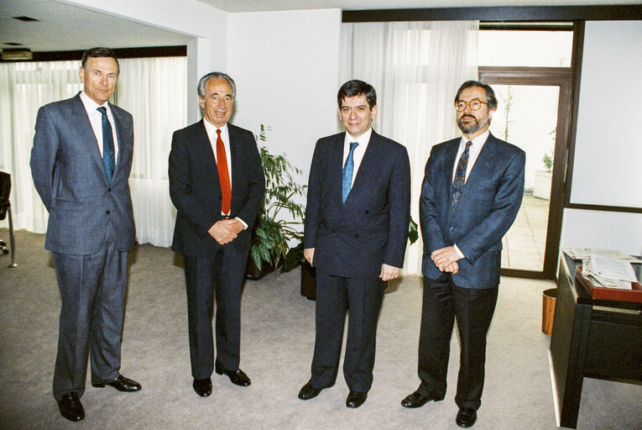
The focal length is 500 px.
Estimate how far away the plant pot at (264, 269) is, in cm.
514.8
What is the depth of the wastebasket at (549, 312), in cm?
394.1
